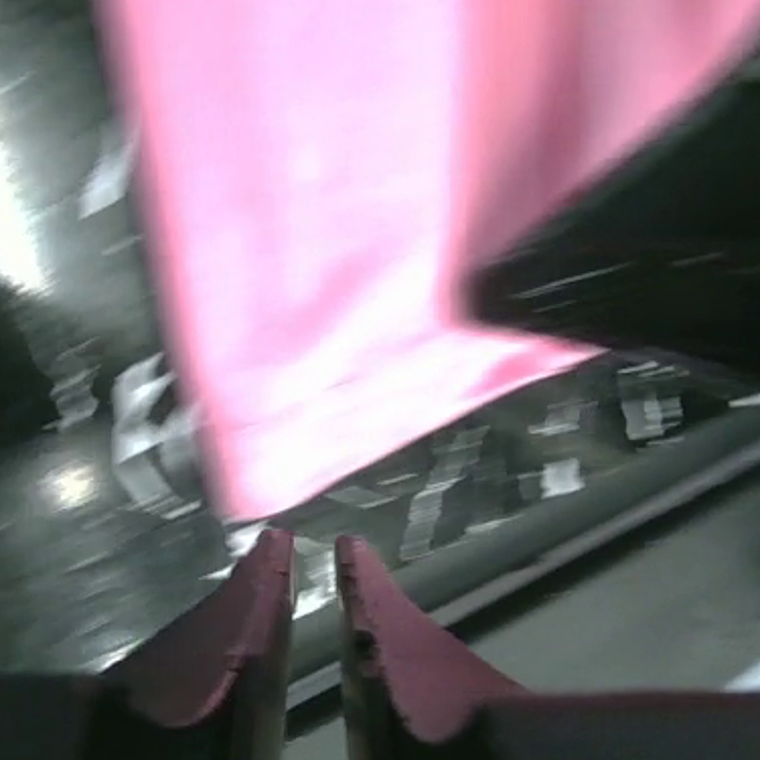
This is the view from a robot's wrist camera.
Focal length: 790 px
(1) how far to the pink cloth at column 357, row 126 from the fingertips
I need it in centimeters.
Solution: 9.6 cm.
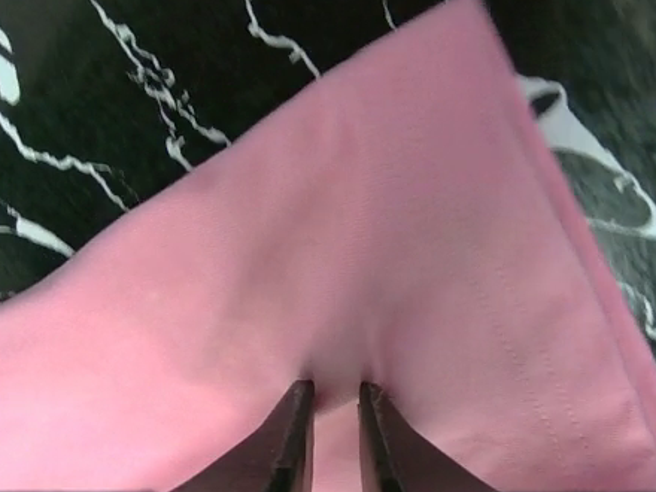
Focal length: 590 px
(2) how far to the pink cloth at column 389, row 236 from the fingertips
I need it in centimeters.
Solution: 4.5 cm.
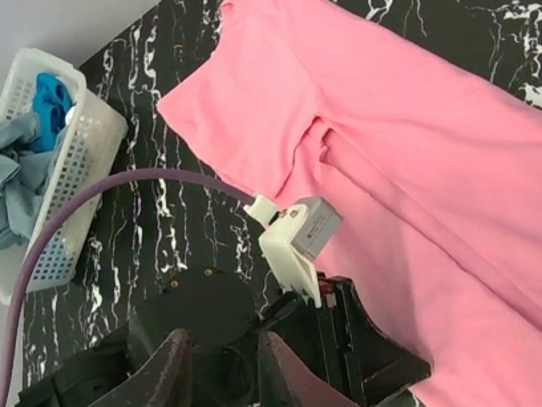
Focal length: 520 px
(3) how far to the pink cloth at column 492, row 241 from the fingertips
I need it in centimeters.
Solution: 32.6 cm.
